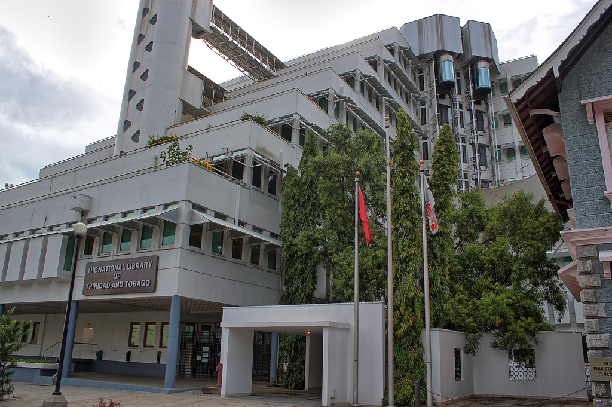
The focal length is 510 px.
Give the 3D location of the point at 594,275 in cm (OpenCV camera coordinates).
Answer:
(625, 156, 1095)

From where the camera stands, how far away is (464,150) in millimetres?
56438

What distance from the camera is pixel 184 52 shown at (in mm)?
41281

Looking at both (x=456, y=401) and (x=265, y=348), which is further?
(x=265, y=348)

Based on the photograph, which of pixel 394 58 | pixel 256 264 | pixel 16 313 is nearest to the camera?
pixel 256 264

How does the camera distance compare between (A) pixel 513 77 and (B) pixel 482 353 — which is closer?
(B) pixel 482 353

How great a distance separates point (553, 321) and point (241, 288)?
78.0 ft

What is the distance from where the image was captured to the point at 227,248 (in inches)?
1075

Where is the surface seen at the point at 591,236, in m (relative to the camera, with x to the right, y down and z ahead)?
(6.17, 0.71, 10.92)

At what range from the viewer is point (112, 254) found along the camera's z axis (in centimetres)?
2720

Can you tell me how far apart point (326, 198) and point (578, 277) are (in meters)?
15.7

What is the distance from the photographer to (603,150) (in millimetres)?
11344

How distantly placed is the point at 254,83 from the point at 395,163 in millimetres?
25185

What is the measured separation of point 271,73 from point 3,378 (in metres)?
36.9

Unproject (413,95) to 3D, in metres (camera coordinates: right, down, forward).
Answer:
(11.84, -11.87, 55.88)

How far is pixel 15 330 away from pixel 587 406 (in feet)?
69.6

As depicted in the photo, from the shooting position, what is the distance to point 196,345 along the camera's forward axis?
111 ft

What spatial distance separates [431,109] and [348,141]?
3205 centimetres

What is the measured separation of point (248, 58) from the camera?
4731 cm

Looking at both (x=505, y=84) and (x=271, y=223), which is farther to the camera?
(x=505, y=84)

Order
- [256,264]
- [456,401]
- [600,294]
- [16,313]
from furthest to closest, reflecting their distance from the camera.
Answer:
[16,313]
[256,264]
[456,401]
[600,294]

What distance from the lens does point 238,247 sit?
92.6 feet

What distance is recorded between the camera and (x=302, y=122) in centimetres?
3344
